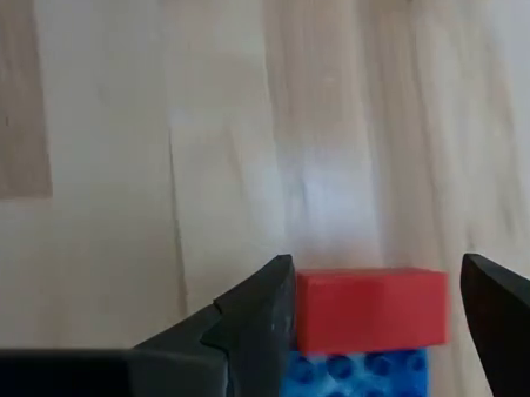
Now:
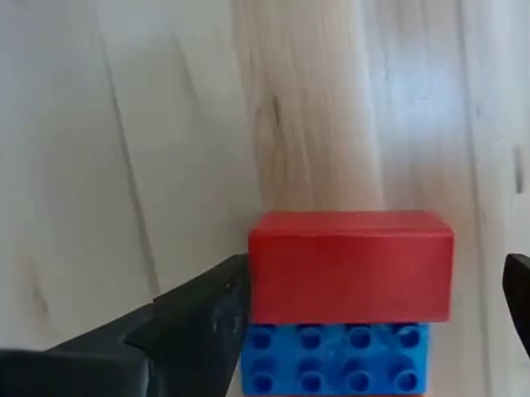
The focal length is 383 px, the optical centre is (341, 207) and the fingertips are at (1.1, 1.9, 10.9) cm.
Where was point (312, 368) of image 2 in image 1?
out of view
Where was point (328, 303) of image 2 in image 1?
[357, 334]
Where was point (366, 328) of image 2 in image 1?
[384, 357]
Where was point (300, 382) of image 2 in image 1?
out of view
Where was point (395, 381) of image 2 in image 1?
out of view
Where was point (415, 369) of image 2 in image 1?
[420, 392]
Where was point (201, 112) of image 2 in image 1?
[244, 191]
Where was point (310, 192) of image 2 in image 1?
[329, 255]
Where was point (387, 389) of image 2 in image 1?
out of view
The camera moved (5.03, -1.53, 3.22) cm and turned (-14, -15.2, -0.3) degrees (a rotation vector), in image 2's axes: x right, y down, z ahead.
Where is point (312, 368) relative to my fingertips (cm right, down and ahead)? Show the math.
Match in image 1: out of view, so can't triangulate
Estimated depth ≈ 12.3 cm
Right of the camera = (x − centre x) × depth ÷ focal length = (312 − 341) × 12.3 ÷ 383 = -0.9 cm
Down from the camera = (y − centre y) × depth ÷ focal length = (368 − 207) × 12.3 ÷ 383 = 5.2 cm
From the fingertips = (right, down, depth) − fingertips = (-0.9, 5.2, 12.3) − (1.1, 1.9, 10.9) = (-2.0, 3.3, 1.4) cm
If I closed now, would that point be between the fingertips? no
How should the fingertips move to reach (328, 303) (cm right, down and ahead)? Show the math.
Match in image 1: (357, 334)
Lens distortion: small
Without the rotation = (357, 334) rotated by (14, 15.2, 0.3) degrees = (459, 239)
Disparity in x = 459 − 328 = 131 px
Pixels from centre = 459 − 341 = 118 px
Depth = (focal length × move right − pixels from centre × move ahead) ÷ disparity = (383 × 5.03 − 118 × 3.22) ÷ 131 = (1926.49 − 379.96) ÷ 131 = 1546.53 ÷ 131 = 11.8 cm
Right of the camera = (x − centre x) × depth ÷ focal length = (328 − 341) × 11.8 ÷ 383 = -0.4 cm
Down from the camera = (y − centre y) × depth ÷ focal length = (303 − 207) × 11.8 ÷ 383 = 3.0 cm
From the fingertips = (right, down, depth) − fingertips = (-0.4, 3.0, 11.8) − (1.1, 1.9, 10.9) = (-1.5, 1.1, 0.9) cm
If I closed now, would that point be between the fingertips? maybe
